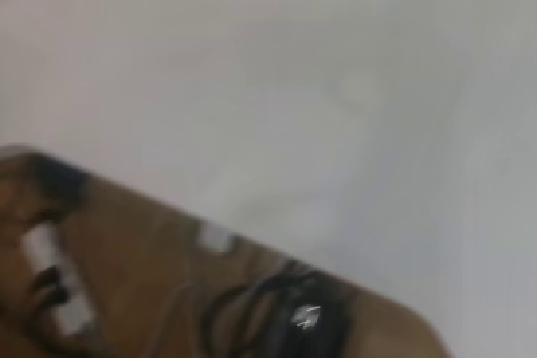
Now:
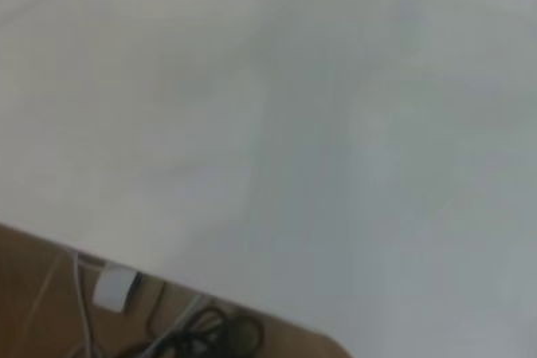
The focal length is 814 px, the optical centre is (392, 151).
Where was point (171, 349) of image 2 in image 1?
[269, 292]
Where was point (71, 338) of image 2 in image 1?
[177, 276]
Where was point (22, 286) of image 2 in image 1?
[132, 223]
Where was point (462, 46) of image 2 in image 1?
out of view
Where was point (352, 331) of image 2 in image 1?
[446, 306]
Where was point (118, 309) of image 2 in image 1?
[221, 250]
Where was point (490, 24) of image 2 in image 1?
out of view
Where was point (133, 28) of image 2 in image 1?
out of view
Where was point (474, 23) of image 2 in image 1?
out of view
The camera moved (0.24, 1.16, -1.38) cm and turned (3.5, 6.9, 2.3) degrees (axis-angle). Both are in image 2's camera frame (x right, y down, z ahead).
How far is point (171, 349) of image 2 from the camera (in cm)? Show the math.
Same point in image 1: (269, 292)
Lens distortion: small
Corrected for the turn = (269, 292) rotated by (-3.5, -6.9, -2.3) degrees = (171, 355)
Shift in y = 355 - 349 = 6 px, too small to triangulate
Estimated depth ≈ 153.5 cm
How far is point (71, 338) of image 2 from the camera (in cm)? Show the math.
Same point in image 1: (177, 276)
Lens distortion: small
Corrected for the turn = (177, 276) rotated by (-3.5, -6.9, -2.3) degrees = (71, 345)
Shift in y = 345 - 338 = 7 px, too small to triangulate
Estimated depth ≈ 159.2 cm
